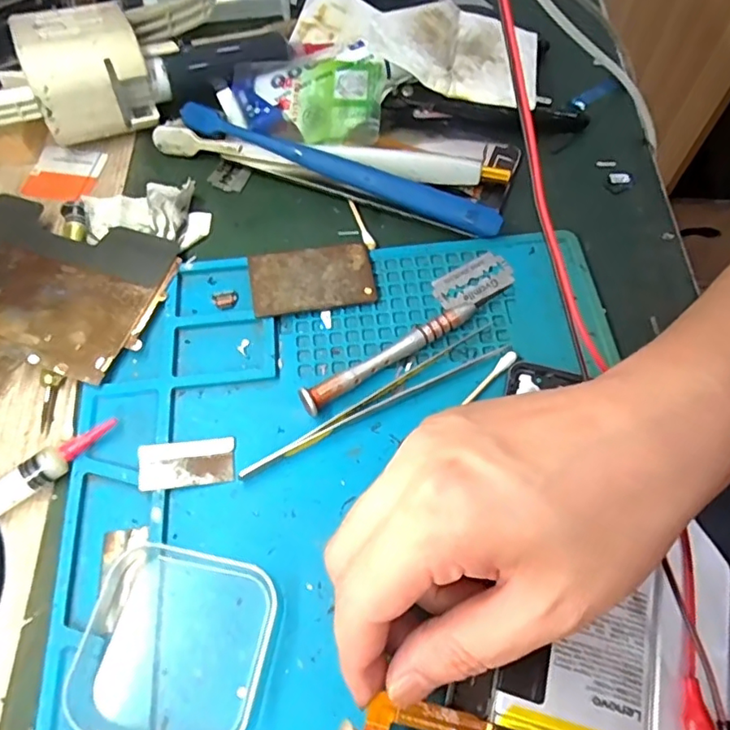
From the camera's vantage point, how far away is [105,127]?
316 millimetres

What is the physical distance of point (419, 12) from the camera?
321 mm

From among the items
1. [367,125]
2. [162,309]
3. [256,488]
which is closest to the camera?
[256,488]

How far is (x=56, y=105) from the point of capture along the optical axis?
0.958ft

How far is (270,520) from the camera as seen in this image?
0.231m

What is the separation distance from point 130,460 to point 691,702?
0.230m

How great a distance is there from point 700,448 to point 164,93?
0.319 meters

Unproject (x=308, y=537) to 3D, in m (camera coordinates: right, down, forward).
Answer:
(-0.023, 0.071, 0.227)

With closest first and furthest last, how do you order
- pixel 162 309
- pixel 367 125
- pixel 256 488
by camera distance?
pixel 256 488 → pixel 162 309 → pixel 367 125

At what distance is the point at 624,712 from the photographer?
192mm

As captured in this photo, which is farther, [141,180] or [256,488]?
[141,180]

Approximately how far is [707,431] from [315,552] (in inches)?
5.78

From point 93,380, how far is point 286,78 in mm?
201

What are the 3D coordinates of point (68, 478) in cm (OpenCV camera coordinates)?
(-12.7, 4.8, 23.7)

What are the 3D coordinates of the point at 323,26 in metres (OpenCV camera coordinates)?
(-0.027, -0.222, 0.363)

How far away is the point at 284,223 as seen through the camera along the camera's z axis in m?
0.307

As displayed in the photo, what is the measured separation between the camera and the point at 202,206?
31.0cm

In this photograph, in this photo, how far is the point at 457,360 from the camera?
0.860 ft

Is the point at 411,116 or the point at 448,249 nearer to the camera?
the point at 448,249

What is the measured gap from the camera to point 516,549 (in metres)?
0.151

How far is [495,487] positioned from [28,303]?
0.238 meters

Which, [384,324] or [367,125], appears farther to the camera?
[367,125]

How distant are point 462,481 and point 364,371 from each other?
103 mm
